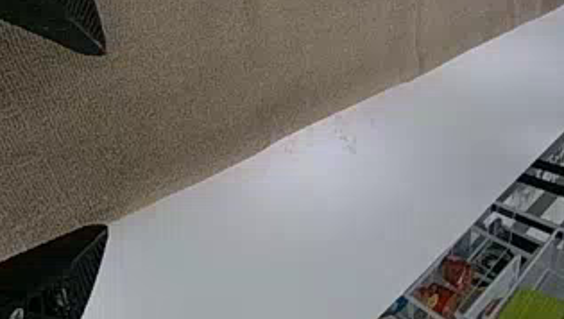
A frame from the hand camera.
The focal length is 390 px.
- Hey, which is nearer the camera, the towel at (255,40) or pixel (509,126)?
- The towel at (255,40).
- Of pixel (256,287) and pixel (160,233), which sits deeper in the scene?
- Pixel (256,287).
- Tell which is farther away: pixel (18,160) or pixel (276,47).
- Pixel (276,47).
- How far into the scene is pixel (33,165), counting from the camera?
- About 21.0 centimetres.
